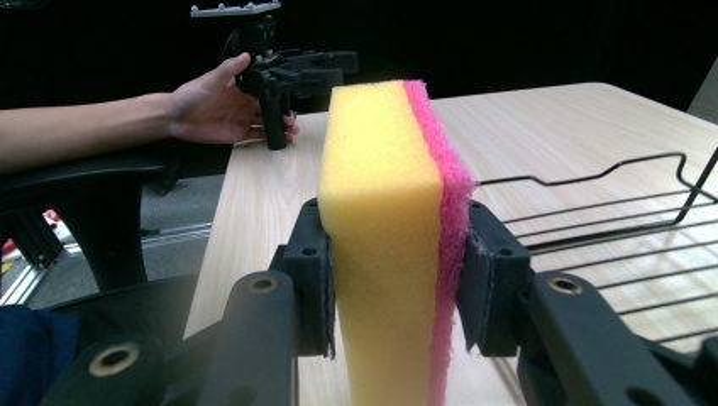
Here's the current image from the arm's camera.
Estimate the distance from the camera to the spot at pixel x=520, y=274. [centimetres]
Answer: 7.3 cm
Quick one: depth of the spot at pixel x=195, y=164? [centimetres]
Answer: 147.7 cm
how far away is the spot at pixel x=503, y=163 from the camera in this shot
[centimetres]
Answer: 40.0 cm
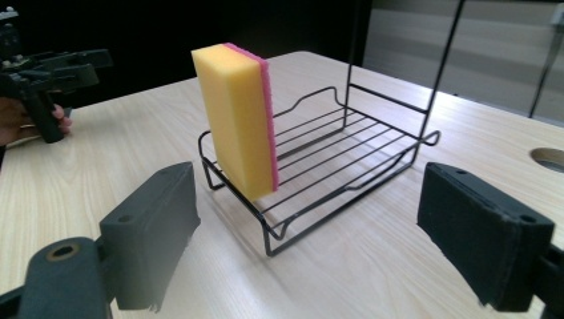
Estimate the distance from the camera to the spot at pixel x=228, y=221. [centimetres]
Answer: 26.5 cm
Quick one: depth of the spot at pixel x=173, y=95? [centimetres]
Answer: 52.3 cm
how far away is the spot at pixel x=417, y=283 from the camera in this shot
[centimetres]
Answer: 20.7 cm
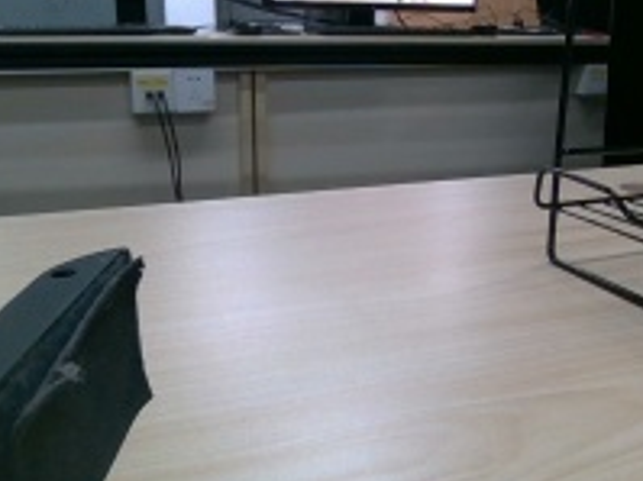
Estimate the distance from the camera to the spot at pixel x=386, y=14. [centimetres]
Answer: 154.5 cm
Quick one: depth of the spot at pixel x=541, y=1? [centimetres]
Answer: 174.8 cm
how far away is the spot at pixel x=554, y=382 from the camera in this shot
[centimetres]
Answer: 27.2 cm
